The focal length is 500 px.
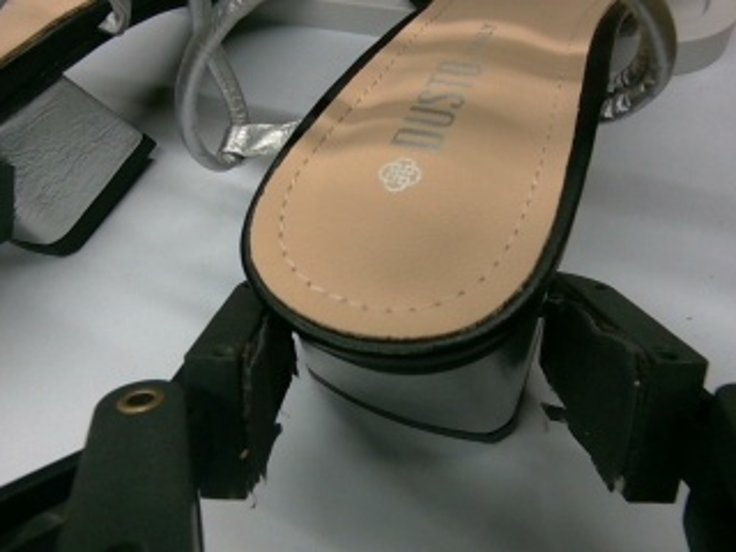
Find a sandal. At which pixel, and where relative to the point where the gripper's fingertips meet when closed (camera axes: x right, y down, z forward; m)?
[428,173], offset (0.000, -0.023, -0.032)

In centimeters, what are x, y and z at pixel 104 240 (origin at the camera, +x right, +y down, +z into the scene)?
(-8.3, -1.1, 15.9)

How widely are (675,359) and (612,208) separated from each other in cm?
8.3

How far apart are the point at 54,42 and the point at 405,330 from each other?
12.3 cm

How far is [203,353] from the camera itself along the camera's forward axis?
0.068 meters

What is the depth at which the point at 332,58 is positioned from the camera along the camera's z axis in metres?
0.191

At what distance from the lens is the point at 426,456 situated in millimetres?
109

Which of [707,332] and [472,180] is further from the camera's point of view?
[707,332]

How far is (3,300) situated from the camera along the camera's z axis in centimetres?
15.2

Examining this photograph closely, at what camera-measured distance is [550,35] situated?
9.4 centimetres

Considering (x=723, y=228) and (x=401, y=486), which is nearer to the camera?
(x=401, y=486)

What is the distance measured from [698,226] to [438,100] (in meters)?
0.085

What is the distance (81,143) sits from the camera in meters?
0.147

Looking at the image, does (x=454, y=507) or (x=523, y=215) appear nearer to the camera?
(x=523, y=215)

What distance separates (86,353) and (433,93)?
0.374ft

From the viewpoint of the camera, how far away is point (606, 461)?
72 mm

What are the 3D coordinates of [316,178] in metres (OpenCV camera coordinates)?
(-0.009, -0.017, 0.086)

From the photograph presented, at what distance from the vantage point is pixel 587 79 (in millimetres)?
87
